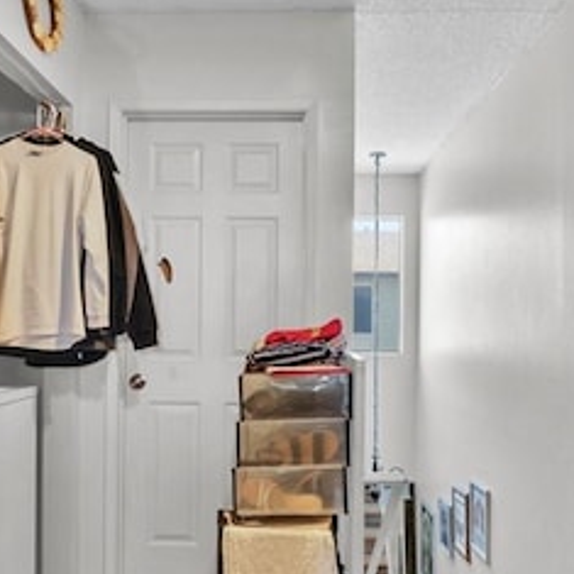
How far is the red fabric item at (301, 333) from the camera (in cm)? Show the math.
Edges: (259, 343), (344, 327)
Real size ≈ 28.2 cm
Apparent size = √((344 - 259)² + (343 - 327)²) = 86 px
Focal length ≈ 660 px
Distance from the camera = focal length · real size / apparent size = 660 · 28.2 / 86 = 216.4 cm
